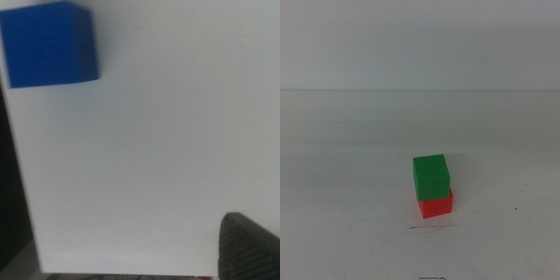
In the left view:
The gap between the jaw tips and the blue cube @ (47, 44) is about 15.2cm.
